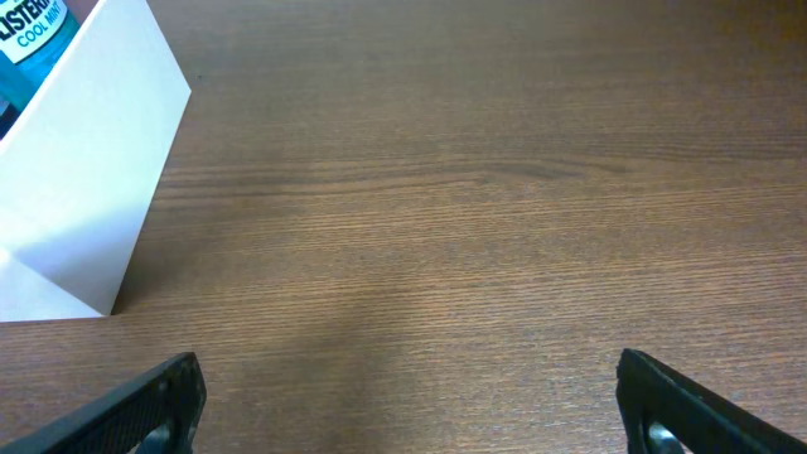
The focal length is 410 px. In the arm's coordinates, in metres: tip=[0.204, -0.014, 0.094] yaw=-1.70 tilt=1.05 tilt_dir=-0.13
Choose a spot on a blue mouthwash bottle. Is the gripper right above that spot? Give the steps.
Blue mouthwash bottle: pixel (38, 20)
Where the gripper would land: (400, 443)
Offset right in the image ≈ -0.205 m
Offset up in the image ≈ 0.197 m
Image right, in the arm's axes = (cos(yaw), sin(yaw)) = (cos(-1.70), sin(-1.70)) = (-0.129, -0.992)
Image up, in the arm's axes = (-sin(yaw), cos(yaw)) = (0.992, -0.129)
Move = offset right × image right + offset up × image up = -0.205 × (-0.129, -0.992) + 0.197 × (0.992, -0.129) = (0.222, 0.178) m
Target = tip + move = (0.204, -0.014) + (0.222, 0.178) = (0.426, 0.164) m
Length of the move = √(0.222² + 0.178²) = 0.285 m
Lined up (within 0.02 m)? 0.285 ≥ 0.02, so no
